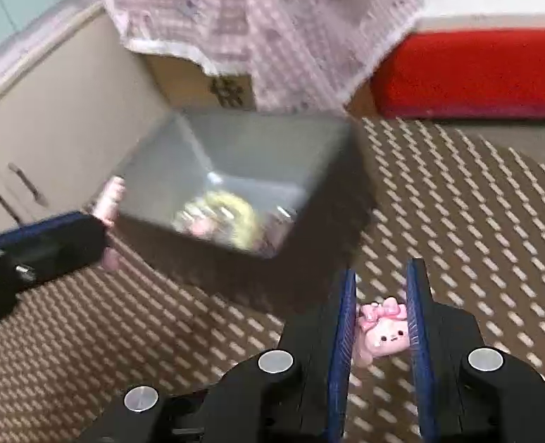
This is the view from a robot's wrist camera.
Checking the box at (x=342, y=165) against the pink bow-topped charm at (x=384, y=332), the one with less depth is the pink bow-topped charm.
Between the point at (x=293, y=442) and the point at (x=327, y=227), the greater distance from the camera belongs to the point at (x=327, y=227).
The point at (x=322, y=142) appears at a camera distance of 249 millimetres.
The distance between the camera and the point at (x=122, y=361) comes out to 262 millimetres.
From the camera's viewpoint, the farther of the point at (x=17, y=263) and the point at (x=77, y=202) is the point at (x=77, y=202).
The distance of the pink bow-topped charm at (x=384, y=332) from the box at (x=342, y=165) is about 113 millimetres.
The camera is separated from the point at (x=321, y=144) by 251 millimetres.
